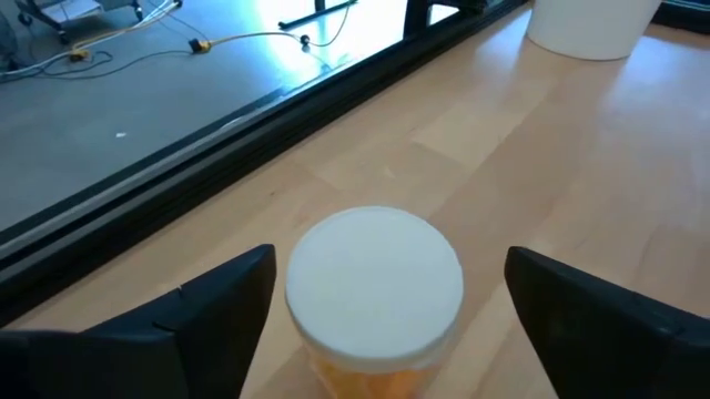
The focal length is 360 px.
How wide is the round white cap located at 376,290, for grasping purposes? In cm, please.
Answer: Around 4.4 centimeters.
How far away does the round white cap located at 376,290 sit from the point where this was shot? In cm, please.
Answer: Around 8.9 centimeters.
